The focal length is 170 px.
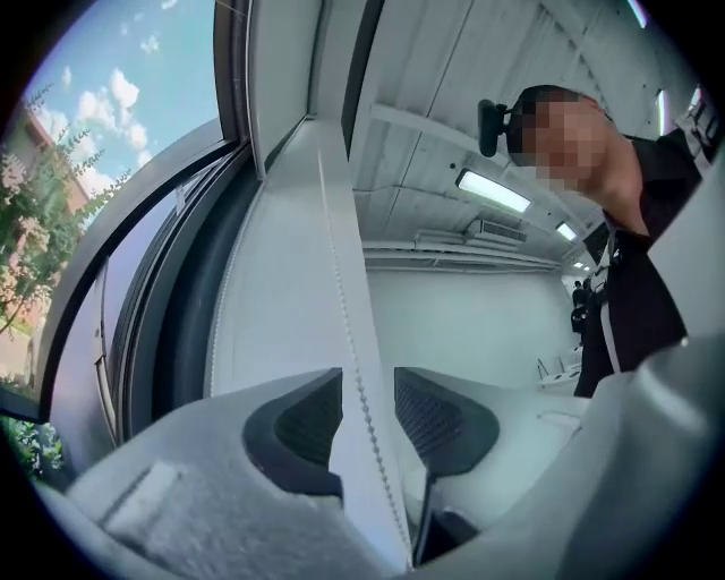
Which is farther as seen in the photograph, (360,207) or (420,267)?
(420,267)

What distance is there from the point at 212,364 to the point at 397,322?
1.92 metres

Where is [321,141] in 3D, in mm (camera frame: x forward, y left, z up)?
(551, 171, 591)

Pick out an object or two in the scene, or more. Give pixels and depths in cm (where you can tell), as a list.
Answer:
- strip light (492, 193): 130.3 cm
- chain (359, 385)
- ceiling (431, 68)

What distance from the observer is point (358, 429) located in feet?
0.56

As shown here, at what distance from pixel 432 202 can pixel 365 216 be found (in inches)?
30.55

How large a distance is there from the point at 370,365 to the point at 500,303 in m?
3.14

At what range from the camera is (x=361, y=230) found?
2019mm

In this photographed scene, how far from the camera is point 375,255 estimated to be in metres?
1.93

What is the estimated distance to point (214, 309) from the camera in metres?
0.20

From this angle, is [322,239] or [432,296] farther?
[432,296]

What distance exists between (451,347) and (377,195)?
6.503 feet

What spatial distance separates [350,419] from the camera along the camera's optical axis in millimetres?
176

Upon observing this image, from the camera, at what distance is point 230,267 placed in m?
0.23

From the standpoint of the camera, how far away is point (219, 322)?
19.5cm

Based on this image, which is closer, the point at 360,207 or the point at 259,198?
the point at 259,198

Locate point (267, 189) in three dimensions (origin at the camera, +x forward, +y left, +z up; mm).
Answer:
(346, 230, 236)

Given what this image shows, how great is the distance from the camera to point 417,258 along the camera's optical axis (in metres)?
2.23
